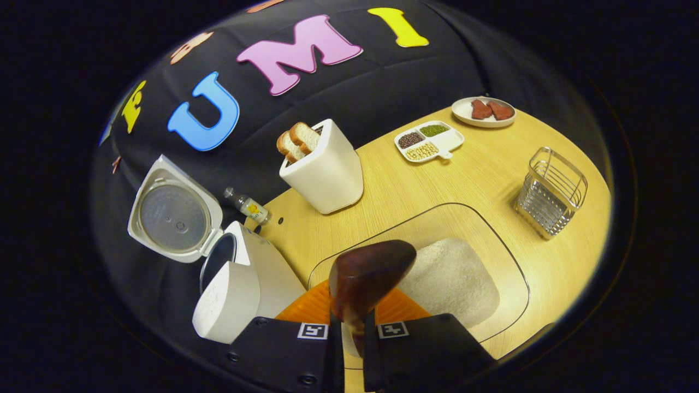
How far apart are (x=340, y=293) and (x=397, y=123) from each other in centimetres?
66.6

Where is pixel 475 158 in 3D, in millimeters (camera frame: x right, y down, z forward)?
(256, -101, 281)

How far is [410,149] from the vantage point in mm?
388

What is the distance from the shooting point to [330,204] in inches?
14.74

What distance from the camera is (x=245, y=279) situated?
0.161m

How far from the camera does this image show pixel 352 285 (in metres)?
0.068

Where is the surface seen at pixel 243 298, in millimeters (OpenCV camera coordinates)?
(-120, 124, 140)

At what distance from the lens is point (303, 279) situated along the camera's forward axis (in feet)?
1.054

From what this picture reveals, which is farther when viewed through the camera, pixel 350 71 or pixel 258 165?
pixel 258 165

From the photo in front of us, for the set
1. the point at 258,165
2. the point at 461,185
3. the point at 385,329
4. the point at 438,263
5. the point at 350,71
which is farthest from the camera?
the point at 258,165

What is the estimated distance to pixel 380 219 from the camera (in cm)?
32.3

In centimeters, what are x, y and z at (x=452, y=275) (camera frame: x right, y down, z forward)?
(12.9, 10.5, 17.4)

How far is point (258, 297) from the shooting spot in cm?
15.7

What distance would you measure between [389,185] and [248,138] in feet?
1.705

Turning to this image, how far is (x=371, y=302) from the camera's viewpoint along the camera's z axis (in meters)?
0.075

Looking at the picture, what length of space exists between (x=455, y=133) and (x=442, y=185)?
17.9 cm

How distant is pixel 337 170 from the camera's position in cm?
31.6

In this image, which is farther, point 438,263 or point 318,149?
point 318,149

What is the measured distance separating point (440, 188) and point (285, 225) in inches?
16.47

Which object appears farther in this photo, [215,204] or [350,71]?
[350,71]

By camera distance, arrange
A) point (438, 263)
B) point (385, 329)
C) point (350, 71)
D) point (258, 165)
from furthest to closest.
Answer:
point (258, 165) → point (350, 71) → point (438, 263) → point (385, 329)

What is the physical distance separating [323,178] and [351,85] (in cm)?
41.8

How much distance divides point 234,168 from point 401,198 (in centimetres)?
62.4
